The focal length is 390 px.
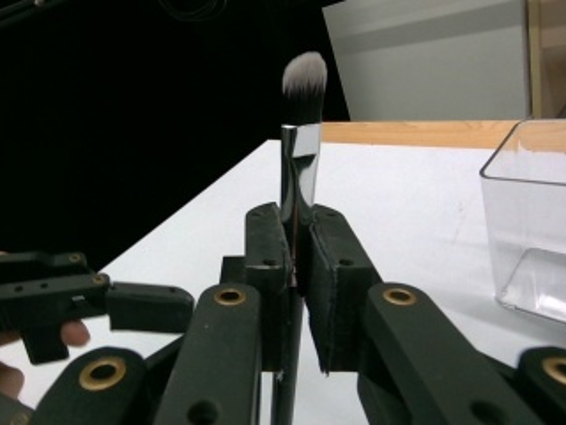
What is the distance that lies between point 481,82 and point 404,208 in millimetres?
1225

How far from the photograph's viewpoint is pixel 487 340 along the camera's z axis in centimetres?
24.1

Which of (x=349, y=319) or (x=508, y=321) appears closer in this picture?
(x=349, y=319)

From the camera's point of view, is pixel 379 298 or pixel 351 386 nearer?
pixel 379 298

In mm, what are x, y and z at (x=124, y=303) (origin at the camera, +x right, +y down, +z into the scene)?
(-72, 42, 170)

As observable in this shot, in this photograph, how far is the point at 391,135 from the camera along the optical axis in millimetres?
540

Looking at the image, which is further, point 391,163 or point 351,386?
point 391,163

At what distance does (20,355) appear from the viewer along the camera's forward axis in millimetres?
388

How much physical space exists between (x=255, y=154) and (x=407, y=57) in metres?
1.111

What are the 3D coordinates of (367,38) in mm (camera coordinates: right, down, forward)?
(327, -683, 1526)

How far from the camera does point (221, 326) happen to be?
0.062 meters

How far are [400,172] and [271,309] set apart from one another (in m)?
0.372

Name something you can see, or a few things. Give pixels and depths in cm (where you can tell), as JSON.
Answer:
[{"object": "makeup brush", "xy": [299, 160], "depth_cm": 9.0}, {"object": "clear two-compartment holder", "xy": [547, 231]}]

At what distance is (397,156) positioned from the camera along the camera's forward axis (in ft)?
1.486

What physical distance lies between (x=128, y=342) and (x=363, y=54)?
59.65 inches

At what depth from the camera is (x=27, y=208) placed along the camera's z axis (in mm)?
1043

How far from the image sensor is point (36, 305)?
0.537ft

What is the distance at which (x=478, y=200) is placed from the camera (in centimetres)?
34.3
